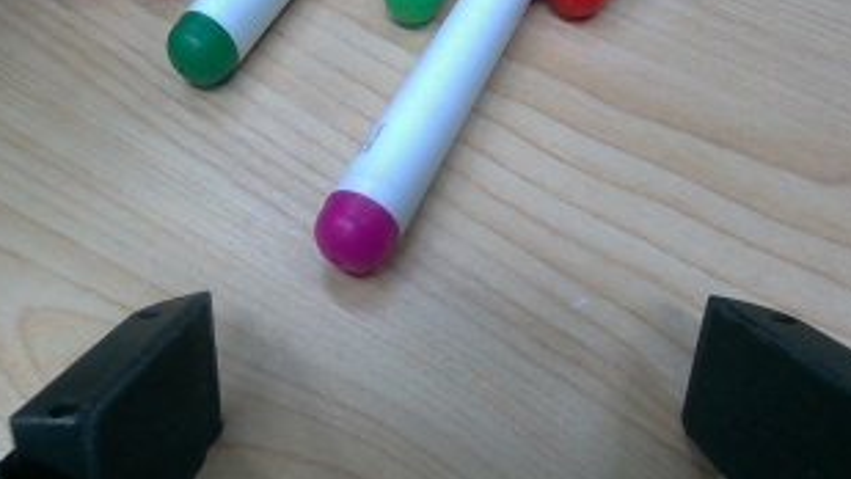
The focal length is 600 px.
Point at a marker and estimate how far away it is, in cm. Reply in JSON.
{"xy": [362, 221], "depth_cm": 10.7}
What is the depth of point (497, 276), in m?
0.116
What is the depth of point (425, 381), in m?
0.106
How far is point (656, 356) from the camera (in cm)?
10.8
